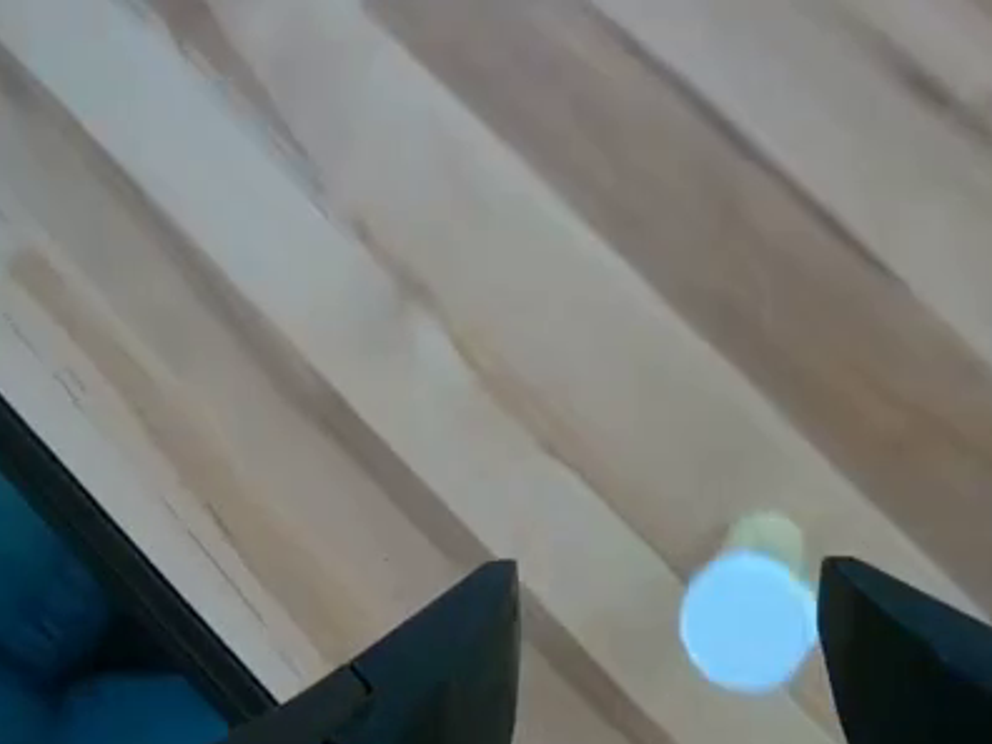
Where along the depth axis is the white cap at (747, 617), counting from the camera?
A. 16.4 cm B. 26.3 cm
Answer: A
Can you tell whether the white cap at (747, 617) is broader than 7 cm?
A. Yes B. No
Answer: B
